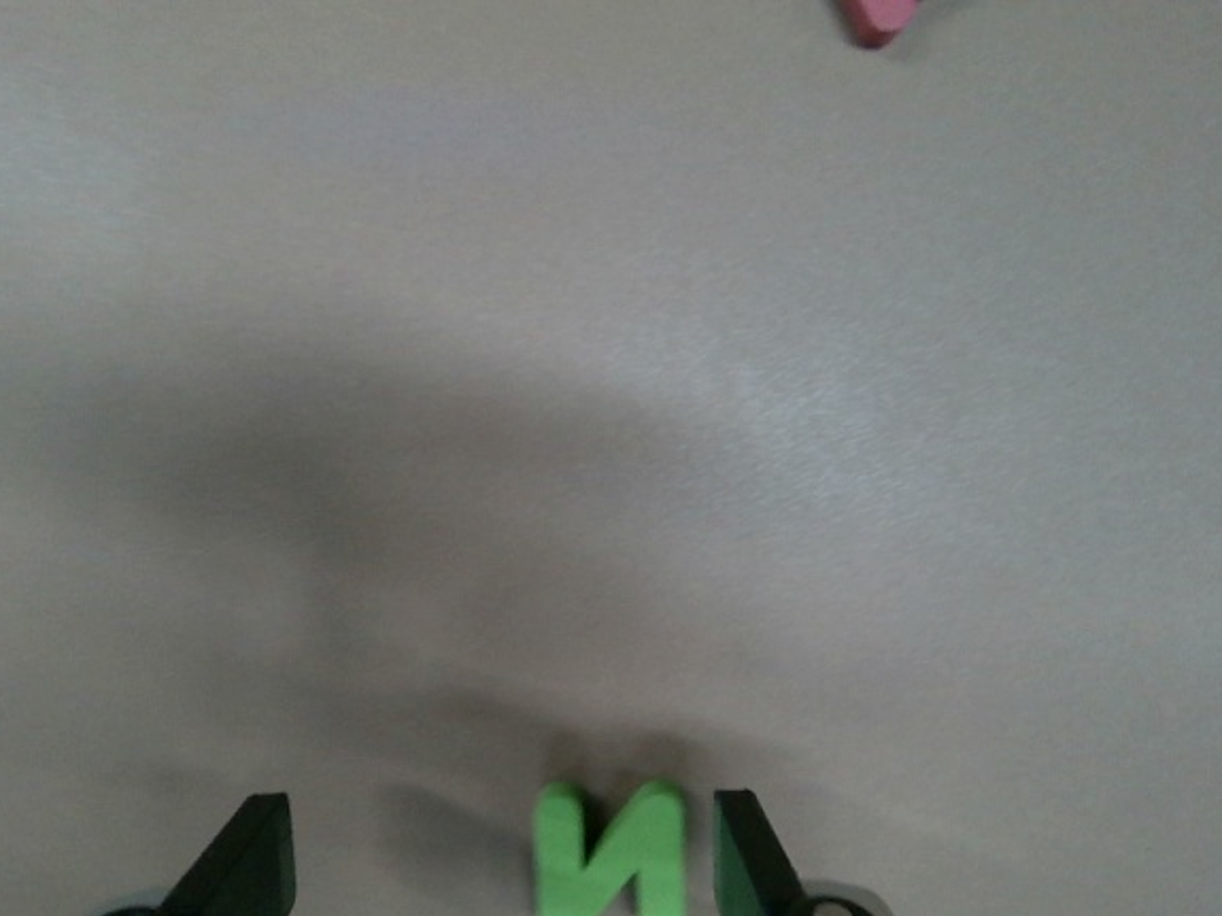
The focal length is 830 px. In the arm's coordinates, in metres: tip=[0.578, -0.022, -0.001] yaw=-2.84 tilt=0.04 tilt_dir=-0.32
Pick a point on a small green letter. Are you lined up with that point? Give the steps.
Small green letter: at (579, 883)
Spot straight below the gripper: (505, 799)
Error right in the picture ≈ 0.015 m
Error up in the picture ≈ -0.014 m
Picture right, in the arm's axes = (cos(yaw), sin(yaw)) = (cos(-2.84), sin(-2.84)) = (-0.955, -0.297)
Picture up, in the arm's axes = (-sin(yaw), cos(yaw)) = (0.297, -0.955)
Move = error right × picture right + error up × picture up = 0.015 × (-0.955, -0.297) + (-0.014) × (0.297, -0.955) = (-0.018, 0.009) m
Goal = tip + move = (0.578, -0.022) + (-0.018, 0.009) = (0.560, -0.013) m
Length of the move = √((-0.018)² + 0.009²) = 0.02012 m
Lined up (within 0.02 m)? 0.02012 ≥ 0.02, so no
